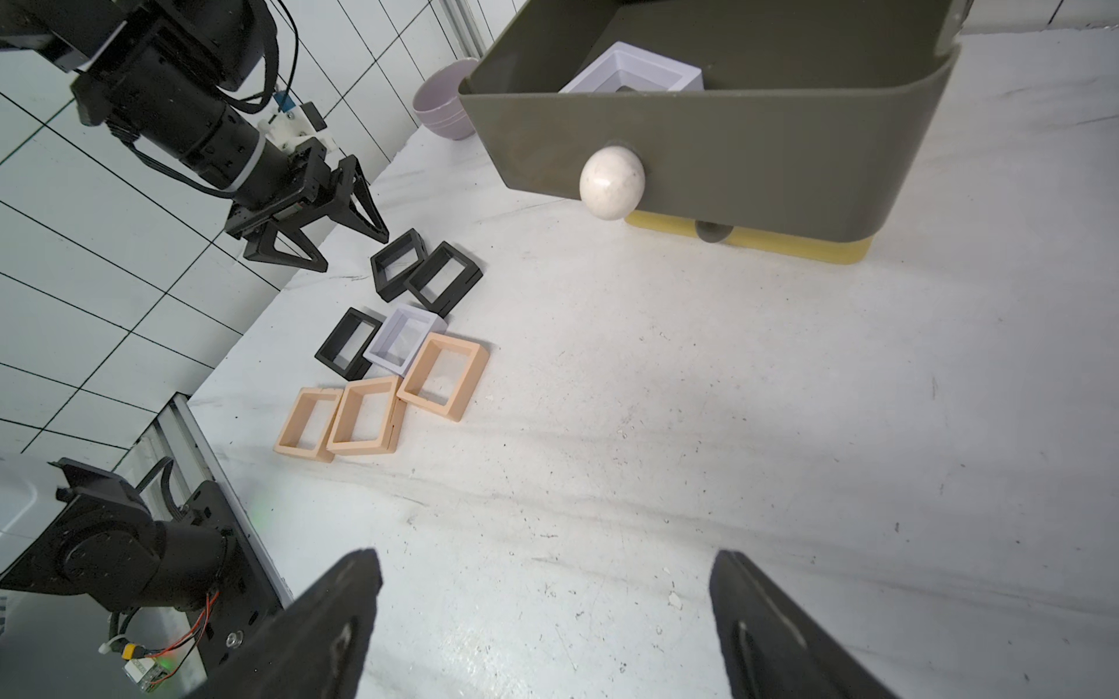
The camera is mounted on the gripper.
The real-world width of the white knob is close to 2.8 centimetres.
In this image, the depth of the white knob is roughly 16.4 centimetres.
